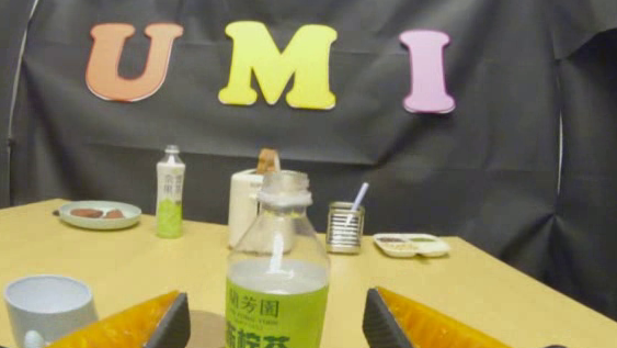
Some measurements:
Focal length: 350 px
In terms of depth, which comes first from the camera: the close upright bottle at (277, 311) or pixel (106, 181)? The close upright bottle at (277, 311)
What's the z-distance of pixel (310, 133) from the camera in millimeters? 929 mm
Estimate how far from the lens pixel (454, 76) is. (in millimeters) 897 mm
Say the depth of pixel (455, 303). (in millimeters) 408 mm
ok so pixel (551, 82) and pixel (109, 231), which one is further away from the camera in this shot Pixel (551, 82)
